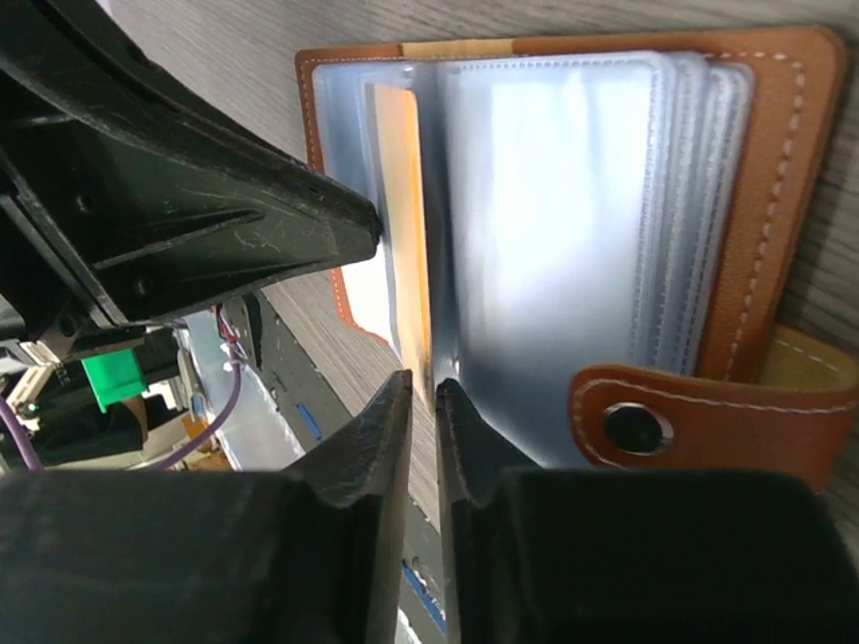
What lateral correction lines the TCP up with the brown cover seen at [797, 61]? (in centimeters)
right by 5.2 cm
